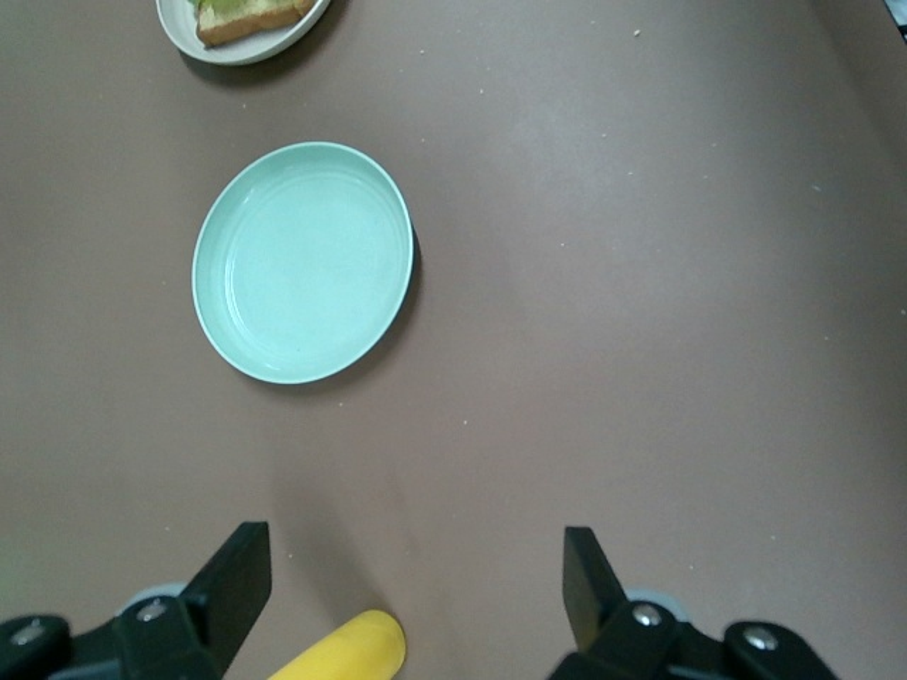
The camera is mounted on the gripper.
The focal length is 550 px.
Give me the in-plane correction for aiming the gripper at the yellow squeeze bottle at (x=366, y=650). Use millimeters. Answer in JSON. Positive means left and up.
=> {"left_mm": 47, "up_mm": -164}
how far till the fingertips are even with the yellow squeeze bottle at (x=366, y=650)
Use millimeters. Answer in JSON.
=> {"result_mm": 176}
